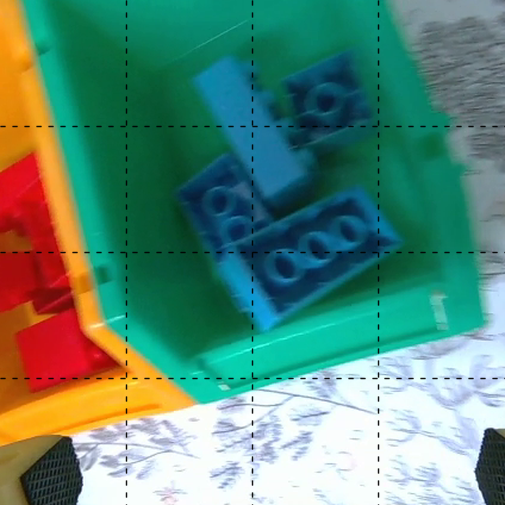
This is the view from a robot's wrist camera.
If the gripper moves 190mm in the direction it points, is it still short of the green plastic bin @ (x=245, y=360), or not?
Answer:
Nope
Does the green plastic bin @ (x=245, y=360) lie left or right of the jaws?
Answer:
To bring the tool in line with the green plastic bin @ (x=245, y=360), nudge it left.
